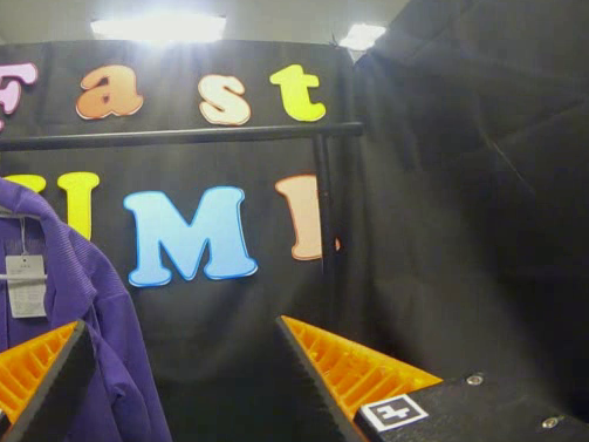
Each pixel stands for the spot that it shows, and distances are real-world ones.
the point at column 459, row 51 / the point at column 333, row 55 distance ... 72.9 cm.
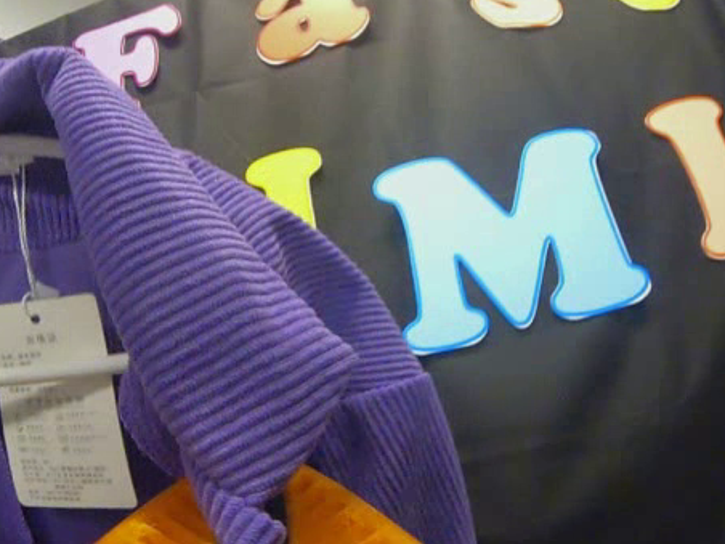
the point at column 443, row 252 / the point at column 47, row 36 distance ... 112.1 cm.
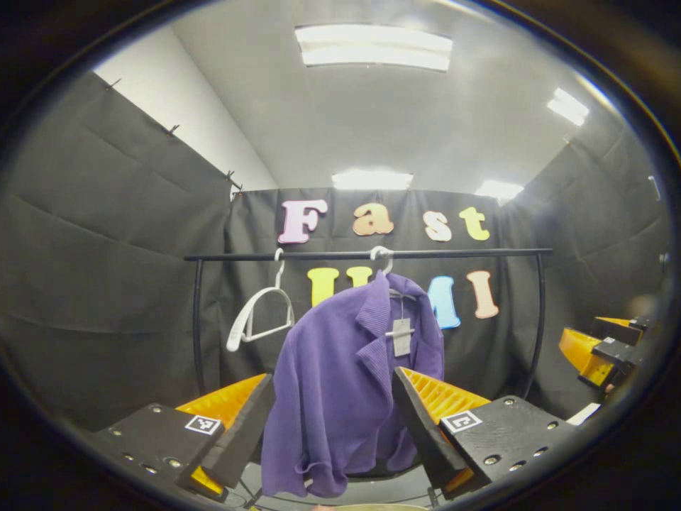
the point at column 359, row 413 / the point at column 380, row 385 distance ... 8.7 cm.
